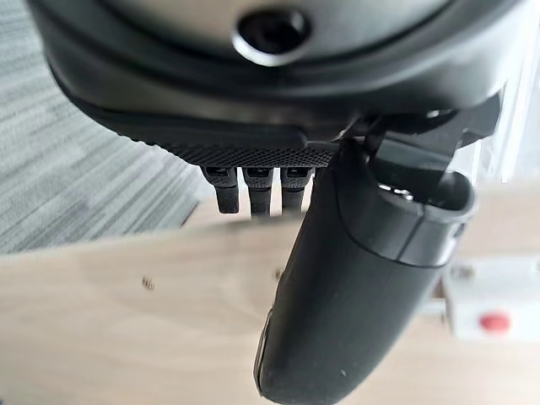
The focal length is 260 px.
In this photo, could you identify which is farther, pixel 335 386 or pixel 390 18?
pixel 335 386

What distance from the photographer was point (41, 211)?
64.6 centimetres

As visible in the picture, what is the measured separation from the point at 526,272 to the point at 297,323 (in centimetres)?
9.9

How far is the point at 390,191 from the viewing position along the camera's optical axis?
2.18 inches

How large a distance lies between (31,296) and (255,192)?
18.7cm

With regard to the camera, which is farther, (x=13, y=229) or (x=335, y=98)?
(x=13, y=229)

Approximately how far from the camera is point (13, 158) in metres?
0.61

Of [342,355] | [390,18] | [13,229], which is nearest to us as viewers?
[390,18]

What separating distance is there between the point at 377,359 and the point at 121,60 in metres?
0.09

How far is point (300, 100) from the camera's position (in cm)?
5.2

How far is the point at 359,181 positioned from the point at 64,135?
3.068 ft

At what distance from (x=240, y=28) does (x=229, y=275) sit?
0.438 feet

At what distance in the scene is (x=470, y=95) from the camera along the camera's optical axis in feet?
0.17

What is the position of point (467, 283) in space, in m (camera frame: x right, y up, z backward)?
(0.077, -0.030, -0.108)

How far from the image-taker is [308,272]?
0.205ft

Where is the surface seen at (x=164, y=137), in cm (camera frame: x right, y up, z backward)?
(-3.0, 1.9, -6.5)

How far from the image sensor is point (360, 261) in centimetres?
5.6

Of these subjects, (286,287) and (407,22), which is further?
(286,287)

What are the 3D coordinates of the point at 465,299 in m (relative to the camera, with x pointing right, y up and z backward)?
(0.079, -0.037, -0.111)

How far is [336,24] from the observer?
0.04 m

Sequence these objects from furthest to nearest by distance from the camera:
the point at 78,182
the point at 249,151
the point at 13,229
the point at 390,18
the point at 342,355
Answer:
the point at 78,182
the point at 13,229
the point at 249,151
the point at 342,355
the point at 390,18

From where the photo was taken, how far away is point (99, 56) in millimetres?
47

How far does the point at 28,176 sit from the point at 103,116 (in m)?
0.82
